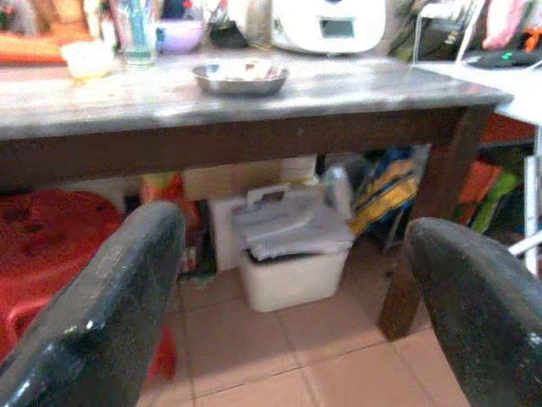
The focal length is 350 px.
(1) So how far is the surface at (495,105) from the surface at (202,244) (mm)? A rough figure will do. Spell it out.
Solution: Nine hundred three millimetres.
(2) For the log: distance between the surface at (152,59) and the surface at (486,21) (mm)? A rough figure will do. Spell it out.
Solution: Eight hundred thirty-eight millimetres.
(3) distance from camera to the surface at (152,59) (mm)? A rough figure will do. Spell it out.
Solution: Seven hundred two millimetres.
